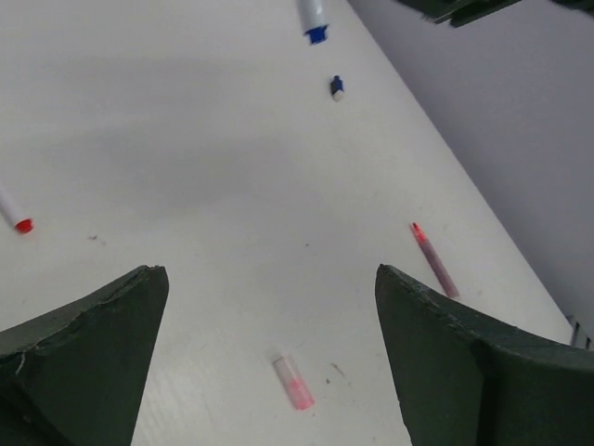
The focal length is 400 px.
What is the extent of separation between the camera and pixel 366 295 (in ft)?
1.290

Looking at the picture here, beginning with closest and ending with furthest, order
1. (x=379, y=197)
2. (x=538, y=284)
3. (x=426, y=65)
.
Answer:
(x=379, y=197) < (x=538, y=284) < (x=426, y=65)

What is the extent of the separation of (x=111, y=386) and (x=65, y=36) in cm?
32.3

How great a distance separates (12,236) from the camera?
0.737 ft

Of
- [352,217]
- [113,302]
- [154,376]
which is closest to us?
[113,302]

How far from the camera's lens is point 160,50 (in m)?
0.373

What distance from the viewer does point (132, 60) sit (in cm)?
34.5

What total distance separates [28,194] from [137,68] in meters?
0.160

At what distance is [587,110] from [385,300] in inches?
25.45

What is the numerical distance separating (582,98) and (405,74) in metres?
0.268

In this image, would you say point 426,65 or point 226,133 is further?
point 426,65

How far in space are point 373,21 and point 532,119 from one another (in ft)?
1.039

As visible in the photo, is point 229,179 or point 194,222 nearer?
point 194,222

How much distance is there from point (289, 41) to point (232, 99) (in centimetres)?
17.8

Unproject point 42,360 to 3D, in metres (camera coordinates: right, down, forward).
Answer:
(-0.044, 0.023, 0.066)

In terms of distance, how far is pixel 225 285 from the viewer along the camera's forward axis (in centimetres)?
30.1

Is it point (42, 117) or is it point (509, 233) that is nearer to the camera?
point (42, 117)

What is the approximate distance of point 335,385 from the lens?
322 mm

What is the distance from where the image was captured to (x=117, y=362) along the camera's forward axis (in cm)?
9.7

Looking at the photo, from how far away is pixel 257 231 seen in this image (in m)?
0.345

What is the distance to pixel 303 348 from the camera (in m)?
0.319

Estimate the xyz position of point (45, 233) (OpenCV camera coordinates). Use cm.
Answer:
(-15.4, 0.7, 23.7)

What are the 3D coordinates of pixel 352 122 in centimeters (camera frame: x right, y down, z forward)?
(7.1, -13.1, 53.1)
